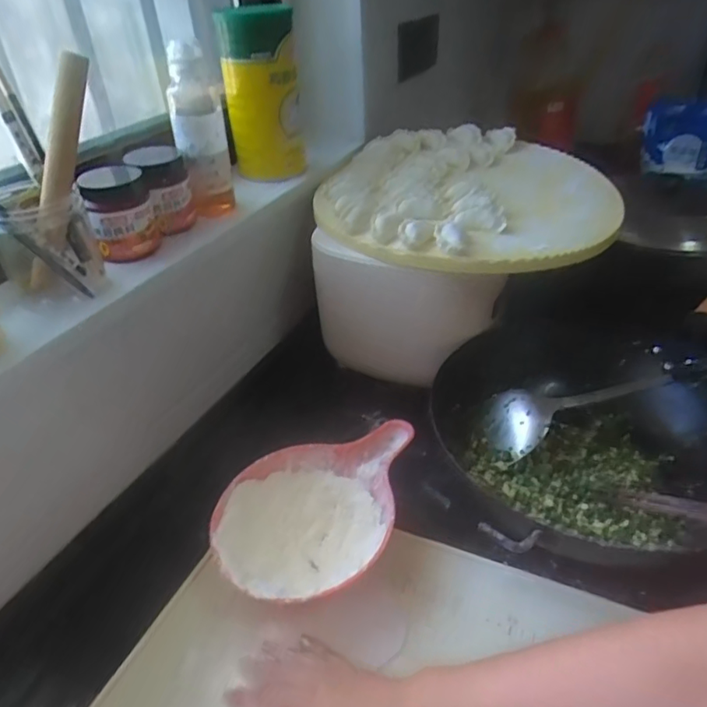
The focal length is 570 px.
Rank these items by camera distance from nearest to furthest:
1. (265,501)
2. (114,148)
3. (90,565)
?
1. (265,501)
2. (114,148)
3. (90,565)

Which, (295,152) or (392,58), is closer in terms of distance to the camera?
(295,152)

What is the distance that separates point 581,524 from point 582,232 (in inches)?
13.86

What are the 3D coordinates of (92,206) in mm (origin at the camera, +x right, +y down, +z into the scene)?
(-264, -149, 577)

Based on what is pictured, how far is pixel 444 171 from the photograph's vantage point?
81.9 centimetres

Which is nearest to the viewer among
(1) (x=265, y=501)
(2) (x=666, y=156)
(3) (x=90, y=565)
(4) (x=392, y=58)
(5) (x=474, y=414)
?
(1) (x=265, y=501)

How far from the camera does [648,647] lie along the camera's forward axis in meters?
0.326

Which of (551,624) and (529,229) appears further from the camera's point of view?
(529,229)

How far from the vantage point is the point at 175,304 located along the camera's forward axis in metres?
0.697

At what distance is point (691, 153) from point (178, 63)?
45.67 inches

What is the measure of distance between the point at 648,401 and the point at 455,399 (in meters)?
0.226

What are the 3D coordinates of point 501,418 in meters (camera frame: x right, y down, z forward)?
(0.166, 0.073, 0.641)

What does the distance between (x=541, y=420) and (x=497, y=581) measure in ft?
0.566

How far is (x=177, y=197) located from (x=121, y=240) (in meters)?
0.086

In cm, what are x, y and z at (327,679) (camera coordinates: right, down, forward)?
(-2.0, 24.9, 43.6)

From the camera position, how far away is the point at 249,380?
2.733 ft

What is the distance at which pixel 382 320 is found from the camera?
0.710 metres

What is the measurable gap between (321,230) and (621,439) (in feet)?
1.425

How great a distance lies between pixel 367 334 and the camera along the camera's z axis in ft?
2.416

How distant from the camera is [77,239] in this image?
55.0cm

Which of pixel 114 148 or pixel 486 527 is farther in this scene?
pixel 114 148

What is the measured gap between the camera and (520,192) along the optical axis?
2.490ft

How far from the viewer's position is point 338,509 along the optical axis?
0.577m
